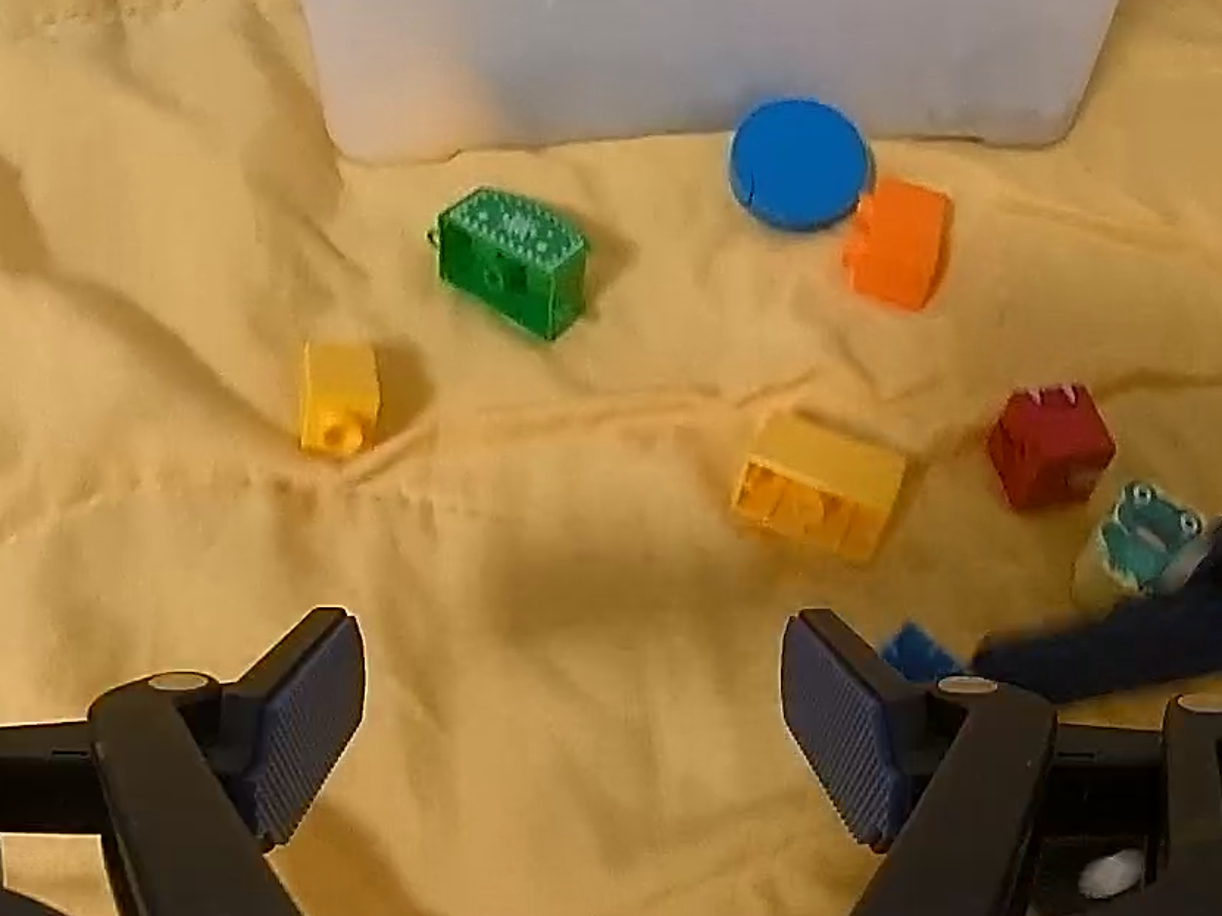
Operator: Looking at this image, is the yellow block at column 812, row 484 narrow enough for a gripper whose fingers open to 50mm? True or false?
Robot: true
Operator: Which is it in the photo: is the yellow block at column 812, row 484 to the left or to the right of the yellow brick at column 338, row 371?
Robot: right
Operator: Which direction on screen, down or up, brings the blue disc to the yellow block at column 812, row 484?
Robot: down
